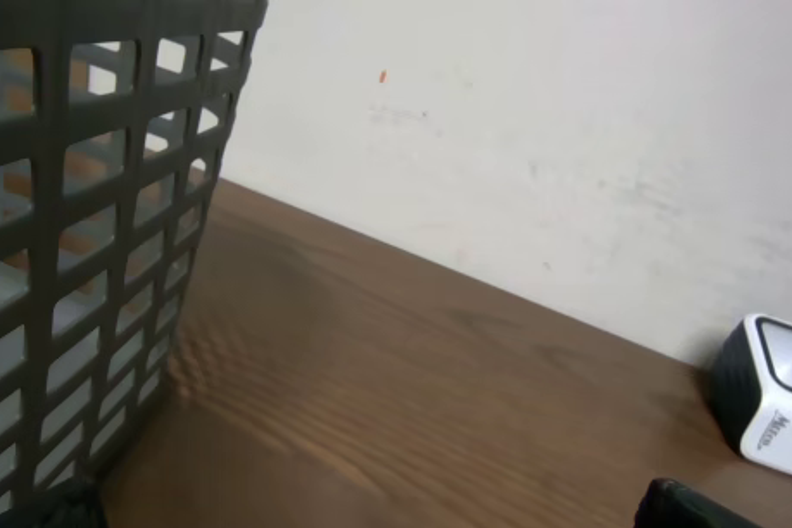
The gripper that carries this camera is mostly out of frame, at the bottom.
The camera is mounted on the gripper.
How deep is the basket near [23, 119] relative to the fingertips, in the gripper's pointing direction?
0.046 m

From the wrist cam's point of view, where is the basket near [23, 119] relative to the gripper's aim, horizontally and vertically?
left 0.068 m, up 0.058 m

